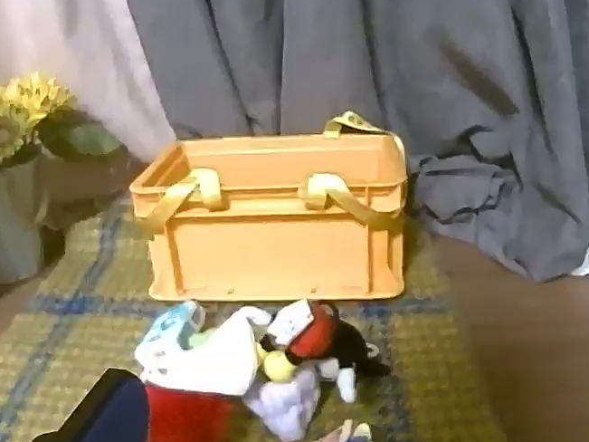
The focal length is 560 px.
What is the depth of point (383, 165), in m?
0.663
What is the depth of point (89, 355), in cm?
49.7
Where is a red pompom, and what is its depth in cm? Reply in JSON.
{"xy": [189, 428], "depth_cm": 36.0}
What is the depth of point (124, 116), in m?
0.748
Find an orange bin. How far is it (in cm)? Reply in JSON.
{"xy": [240, 216], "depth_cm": 55.5}
